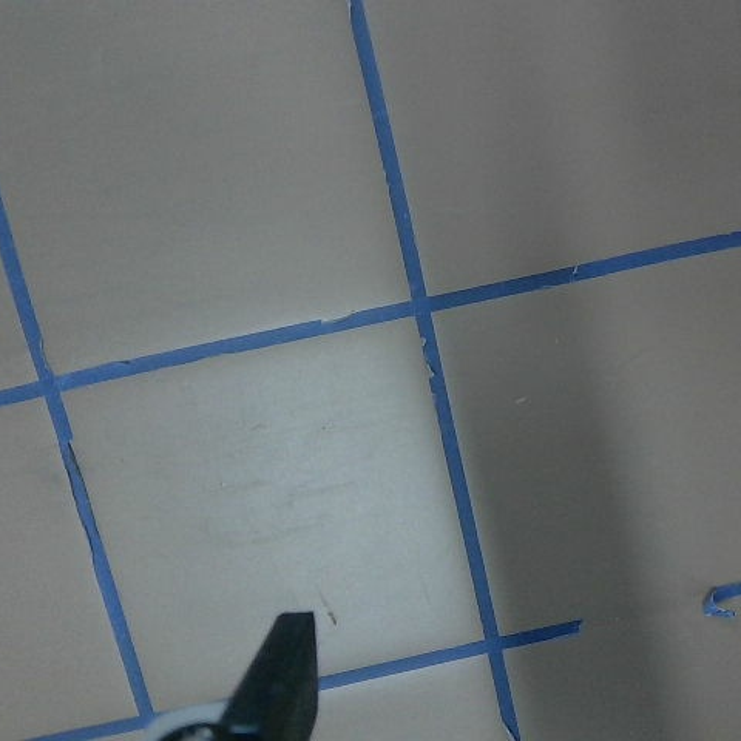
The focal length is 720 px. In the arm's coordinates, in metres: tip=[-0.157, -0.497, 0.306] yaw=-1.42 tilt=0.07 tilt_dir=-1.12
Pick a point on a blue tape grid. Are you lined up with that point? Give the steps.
Blue tape grid: pixel (48, 385)
Going straight down, the gripper lands at: (466, 416)
Error right in the picture: about -0.264 m
Error up in the picture: about 0.030 m
Picture right, in the arm's axes = (cos(yaw), sin(yaw)) = (cos(-1.42), sin(-1.42)) = (0.150, -0.989)
Picture up, in the arm's axes = (-sin(yaw), cos(yaw)) = (0.989, 0.150)
Move = error right * picture right + error up * picture up = -0.264 * (0.150, -0.989) + 0.030 * (0.989, 0.150) = (-0.010, 0.266) m
New position = tip + move = (-0.157, -0.497) + (-0.010, 0.266) = (-0.167, -0.231) m
Length of the move = sqrt((-0.010)^2 + 0.266^2) = 0.266 m
Lined up (within 0.02 m)? 0.266 >= 0.02, so no
